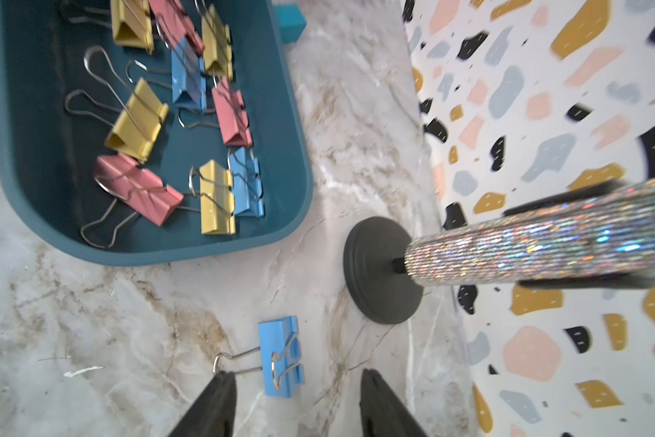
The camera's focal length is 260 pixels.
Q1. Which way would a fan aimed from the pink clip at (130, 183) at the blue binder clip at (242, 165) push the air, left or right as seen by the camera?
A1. right

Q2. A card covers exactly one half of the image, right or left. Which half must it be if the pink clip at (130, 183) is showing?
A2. right

